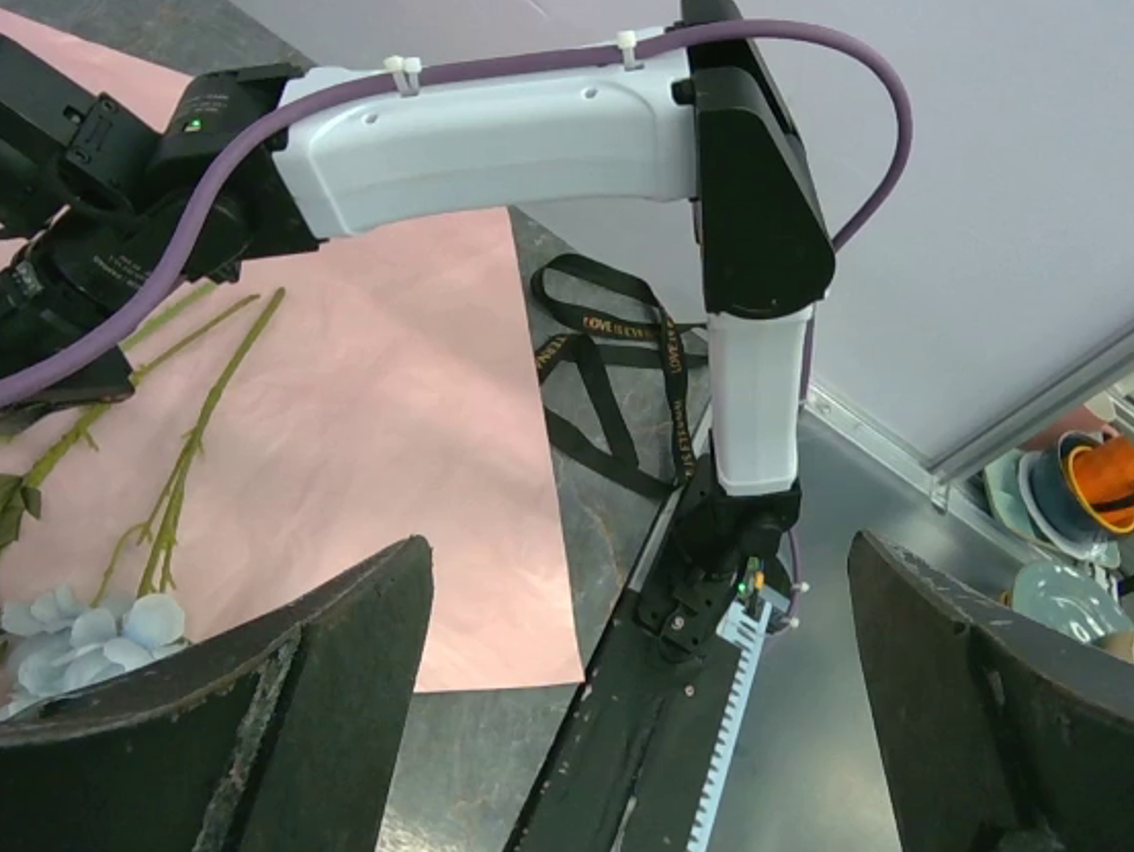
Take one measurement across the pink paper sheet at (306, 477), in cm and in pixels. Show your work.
Actual size: about 34.7 cm
Edge pixels: (43, 515), (548, 443)
Size in pixels = sqrt((548 - 43)^2 + (515 - 443)^2) = 510 px
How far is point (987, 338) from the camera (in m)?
0.821
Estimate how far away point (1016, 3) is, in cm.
61.9
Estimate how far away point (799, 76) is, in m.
0.709
